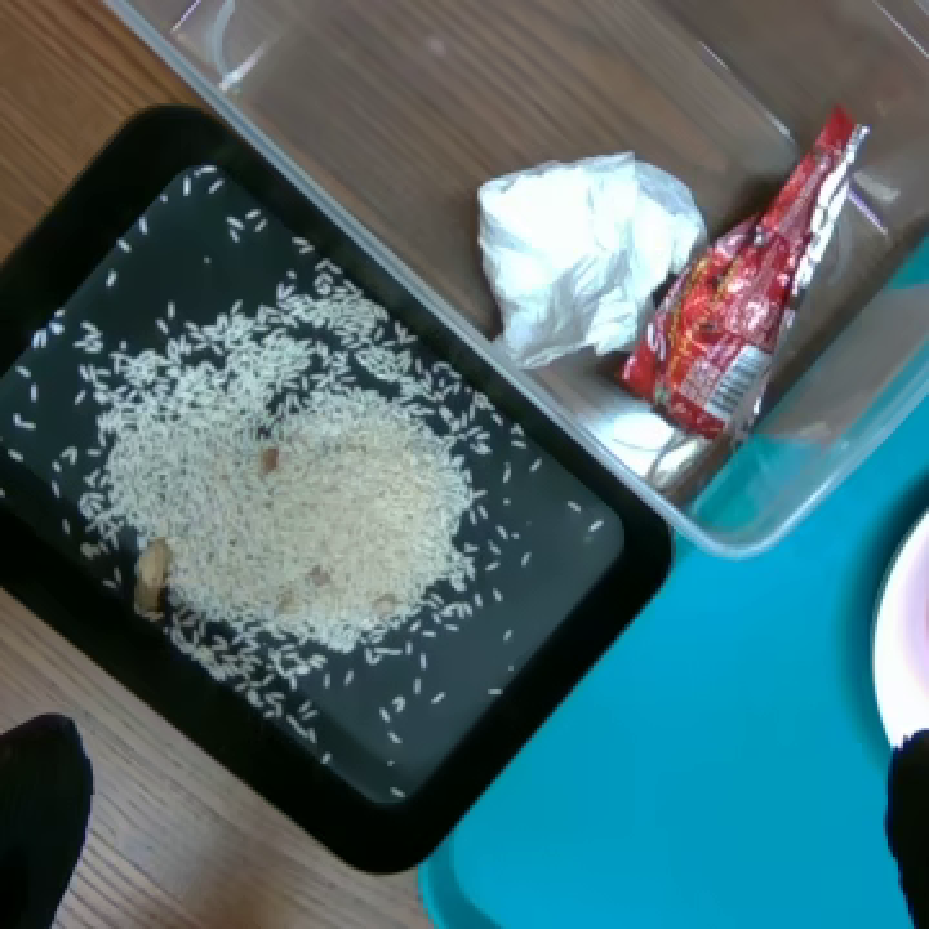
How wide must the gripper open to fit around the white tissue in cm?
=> 8.6 cm
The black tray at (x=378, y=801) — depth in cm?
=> 36.5 cm
